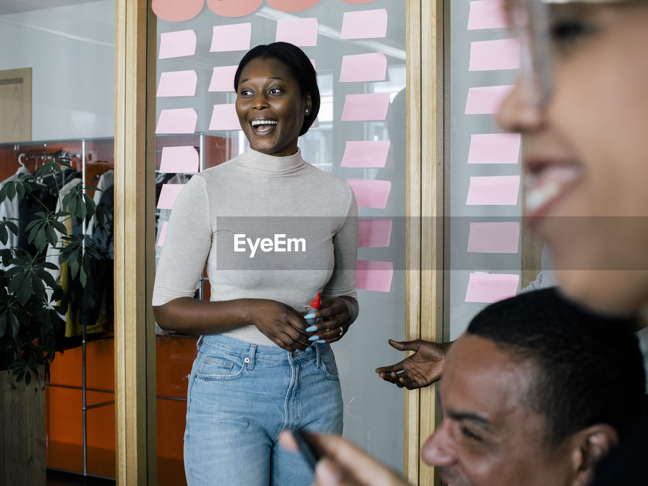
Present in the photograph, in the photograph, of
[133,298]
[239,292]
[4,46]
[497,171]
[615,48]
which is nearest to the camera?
[615,48]

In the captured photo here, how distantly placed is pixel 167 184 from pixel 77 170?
983mm

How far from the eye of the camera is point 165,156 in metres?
2.45

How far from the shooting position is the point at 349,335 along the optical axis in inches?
86.6

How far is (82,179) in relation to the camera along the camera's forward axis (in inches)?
125

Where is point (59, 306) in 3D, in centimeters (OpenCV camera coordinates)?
(-125, 30, 303)

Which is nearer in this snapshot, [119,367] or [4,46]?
[119,367]

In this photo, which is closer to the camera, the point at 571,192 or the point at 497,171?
the point at 571,192

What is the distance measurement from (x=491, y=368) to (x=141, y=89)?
7.09 ft

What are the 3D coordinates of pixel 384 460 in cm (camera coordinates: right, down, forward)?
(20, 72, 213)

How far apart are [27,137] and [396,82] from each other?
2125 millimetres

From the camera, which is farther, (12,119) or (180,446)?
(12,119)

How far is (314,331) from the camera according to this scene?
4.97ft

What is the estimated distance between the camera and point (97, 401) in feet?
10.4

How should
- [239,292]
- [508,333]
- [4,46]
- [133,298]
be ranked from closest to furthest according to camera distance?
1. [508,333]
2. [239,292]
3. [133,298]
4. [4,46]

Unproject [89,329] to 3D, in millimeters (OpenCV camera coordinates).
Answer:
(-1169, 428, 3187)

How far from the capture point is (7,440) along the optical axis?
8.97 feet

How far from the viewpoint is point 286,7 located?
2.24m

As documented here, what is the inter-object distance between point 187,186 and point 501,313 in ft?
3.81

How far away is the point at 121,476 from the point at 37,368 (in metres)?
0.69

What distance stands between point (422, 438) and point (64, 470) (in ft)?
6.91

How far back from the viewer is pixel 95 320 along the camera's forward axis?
3.16 meters

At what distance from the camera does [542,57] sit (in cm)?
27
